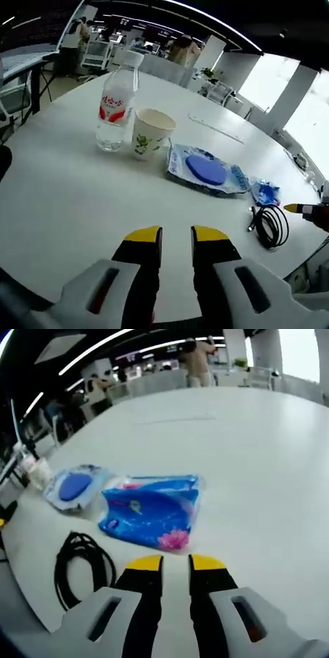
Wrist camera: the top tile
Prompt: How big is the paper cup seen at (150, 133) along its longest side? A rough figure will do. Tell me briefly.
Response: I'd say 9 centimetres.

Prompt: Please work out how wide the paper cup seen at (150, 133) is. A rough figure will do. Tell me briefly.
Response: About 6 centimetres across.

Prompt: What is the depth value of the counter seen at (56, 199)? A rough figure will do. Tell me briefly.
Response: 14 centimetres or so.

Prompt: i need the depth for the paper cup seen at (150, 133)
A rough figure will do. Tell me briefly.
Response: About 22 centimetres.

